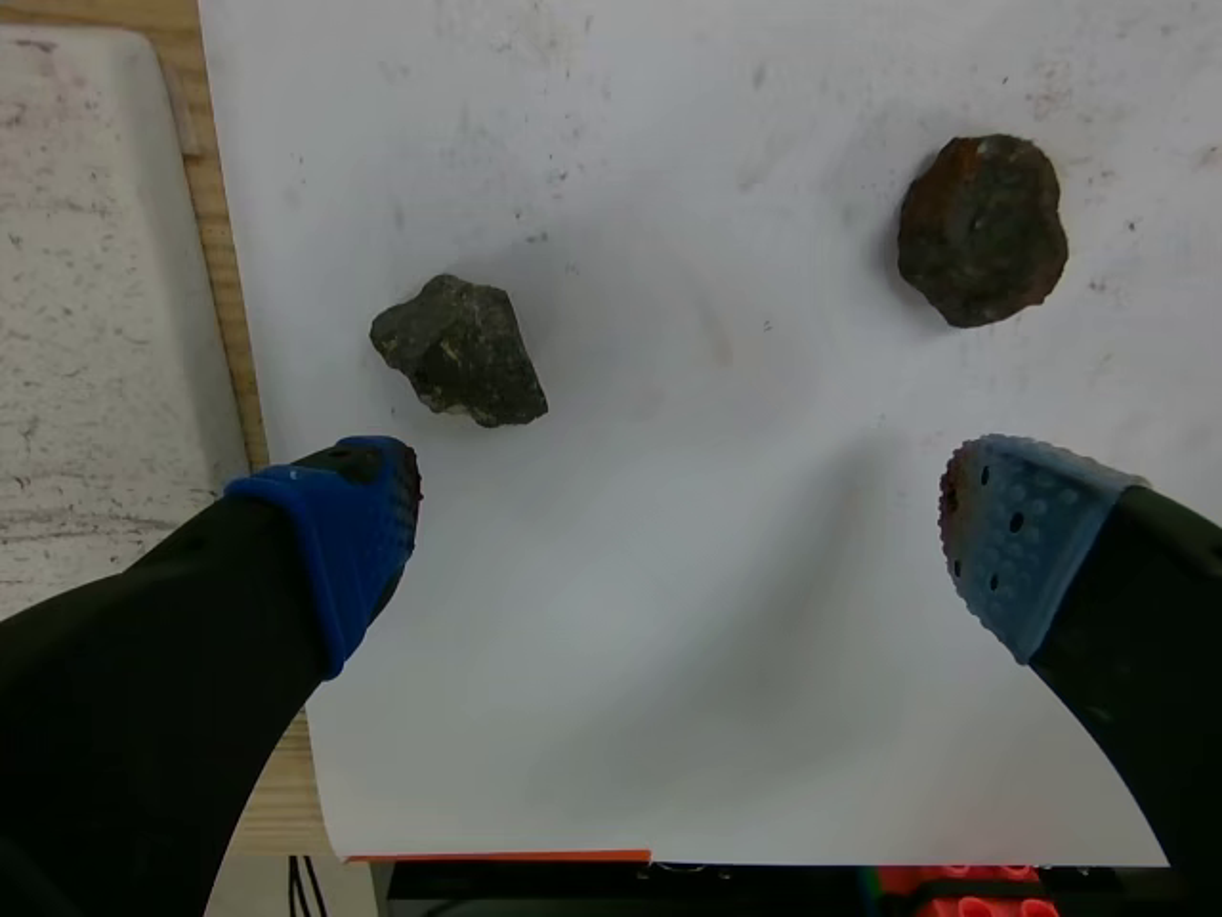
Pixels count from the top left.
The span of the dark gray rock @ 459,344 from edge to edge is 0.7 inches.
